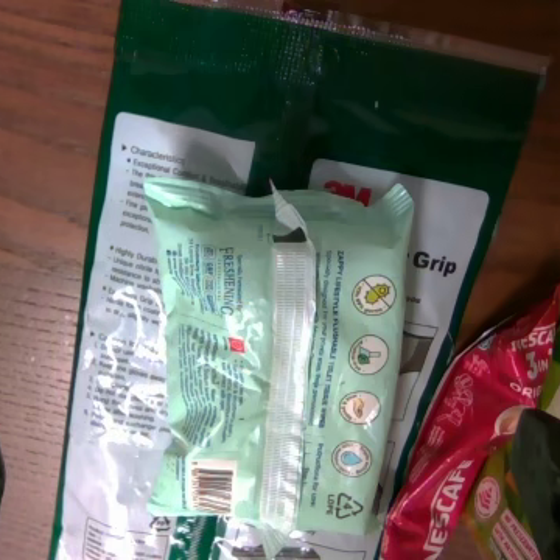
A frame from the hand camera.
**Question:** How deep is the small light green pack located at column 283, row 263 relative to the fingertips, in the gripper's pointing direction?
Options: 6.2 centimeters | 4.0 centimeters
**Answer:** 6.2 centimeters

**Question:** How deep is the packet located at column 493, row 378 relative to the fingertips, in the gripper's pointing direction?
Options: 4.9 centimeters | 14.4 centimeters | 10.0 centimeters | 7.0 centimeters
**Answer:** 7.0 centimeters

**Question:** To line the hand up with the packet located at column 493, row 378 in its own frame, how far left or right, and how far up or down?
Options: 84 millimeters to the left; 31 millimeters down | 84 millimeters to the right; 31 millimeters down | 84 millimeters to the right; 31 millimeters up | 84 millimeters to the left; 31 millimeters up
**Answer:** 84 millimeters to the right; 31 millimeters down

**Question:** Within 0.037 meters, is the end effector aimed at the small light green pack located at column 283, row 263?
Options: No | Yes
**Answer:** Yes

